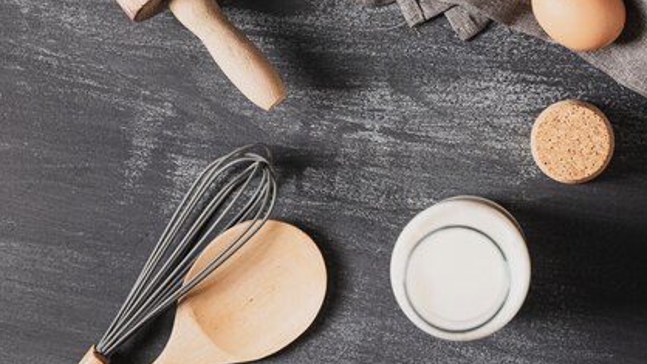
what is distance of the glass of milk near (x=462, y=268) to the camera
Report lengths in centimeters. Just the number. 78.1
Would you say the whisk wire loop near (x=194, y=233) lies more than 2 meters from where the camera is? No
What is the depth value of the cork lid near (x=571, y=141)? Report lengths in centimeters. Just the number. 81.1
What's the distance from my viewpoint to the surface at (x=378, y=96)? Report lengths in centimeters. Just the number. 84.4
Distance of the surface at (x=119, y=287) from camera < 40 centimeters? No
